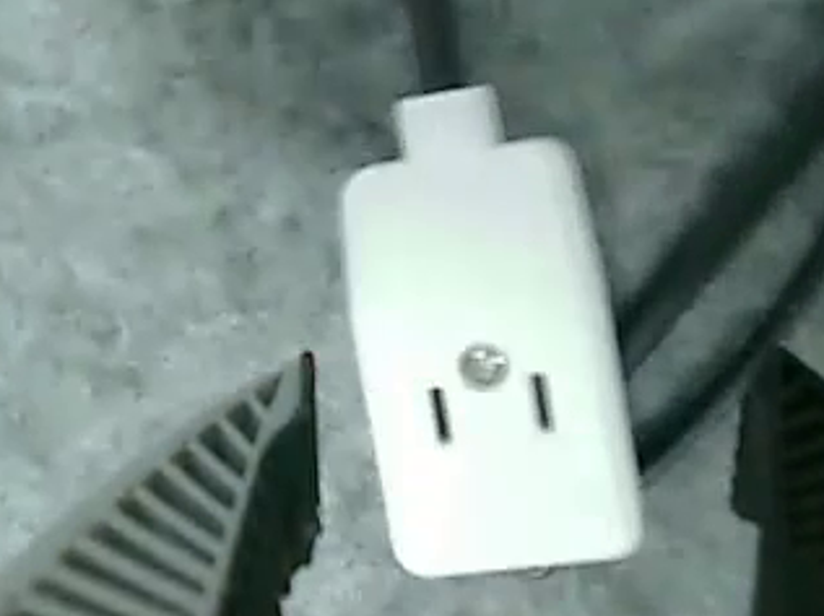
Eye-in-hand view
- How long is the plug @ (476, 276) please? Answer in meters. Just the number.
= 0.056
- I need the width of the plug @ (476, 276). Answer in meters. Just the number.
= 0.030
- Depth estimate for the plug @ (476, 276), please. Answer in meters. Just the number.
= 0.134
